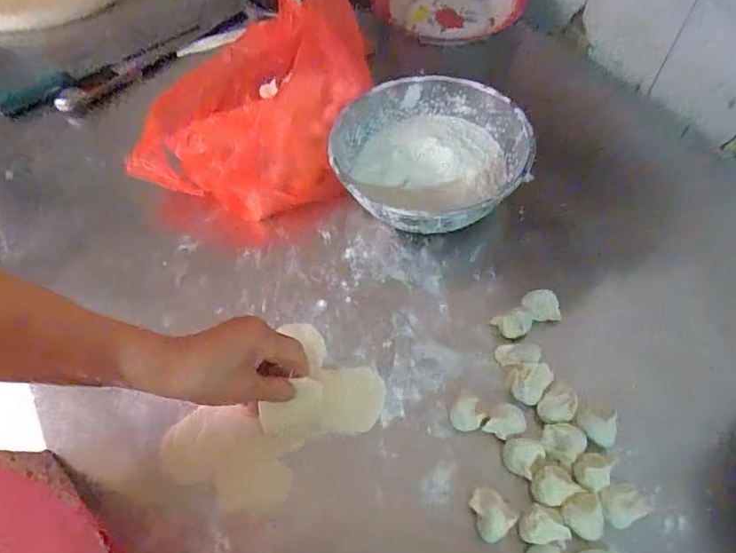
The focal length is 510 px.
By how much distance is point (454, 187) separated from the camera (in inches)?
24.09

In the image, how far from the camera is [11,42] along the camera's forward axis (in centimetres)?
85.8

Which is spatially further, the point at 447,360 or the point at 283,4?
the point at 283,4

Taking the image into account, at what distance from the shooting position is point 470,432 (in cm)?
47.0

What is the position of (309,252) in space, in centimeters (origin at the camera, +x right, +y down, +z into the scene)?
(-6.8, -2.8, 59.3)

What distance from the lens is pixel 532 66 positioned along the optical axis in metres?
0.933

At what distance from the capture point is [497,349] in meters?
0.506

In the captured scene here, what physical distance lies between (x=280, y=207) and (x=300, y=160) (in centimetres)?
6.1

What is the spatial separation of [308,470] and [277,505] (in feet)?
0.128

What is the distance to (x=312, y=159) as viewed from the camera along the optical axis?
62.9 cm

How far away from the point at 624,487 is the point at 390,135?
0.460 metres

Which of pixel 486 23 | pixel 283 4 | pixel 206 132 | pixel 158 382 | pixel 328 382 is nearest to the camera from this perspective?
pixel 158 382

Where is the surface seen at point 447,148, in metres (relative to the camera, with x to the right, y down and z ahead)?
(0.100, -0.160, 0.637)

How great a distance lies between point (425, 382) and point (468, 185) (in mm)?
242

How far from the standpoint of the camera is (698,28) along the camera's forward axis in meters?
0.673

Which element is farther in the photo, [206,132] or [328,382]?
[206,132]

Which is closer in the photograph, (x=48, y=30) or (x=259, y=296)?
(x=259, y=296)

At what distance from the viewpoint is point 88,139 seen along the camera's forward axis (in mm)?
715

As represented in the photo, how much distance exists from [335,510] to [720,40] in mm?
732

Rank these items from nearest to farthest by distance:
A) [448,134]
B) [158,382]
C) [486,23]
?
1. [158,382]
2. [448,134]
3. [486,23]

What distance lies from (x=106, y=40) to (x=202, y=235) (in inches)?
17.04

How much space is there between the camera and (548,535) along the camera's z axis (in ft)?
1.343

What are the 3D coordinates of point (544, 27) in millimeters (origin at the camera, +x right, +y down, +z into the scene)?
(291, -409, 837)
